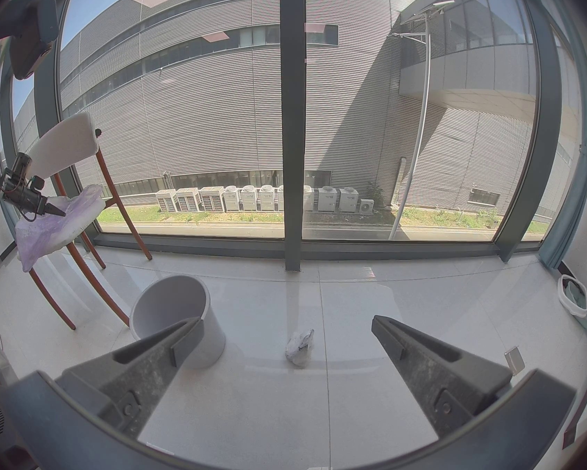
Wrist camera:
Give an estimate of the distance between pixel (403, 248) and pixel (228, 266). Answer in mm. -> 894 mm
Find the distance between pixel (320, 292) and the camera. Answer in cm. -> 71.4 cm
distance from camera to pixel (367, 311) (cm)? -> 63.5 cm
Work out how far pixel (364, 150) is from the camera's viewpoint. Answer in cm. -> 67.3 cm
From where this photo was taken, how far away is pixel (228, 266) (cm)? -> 82.5 cm
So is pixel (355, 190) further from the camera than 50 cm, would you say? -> yes
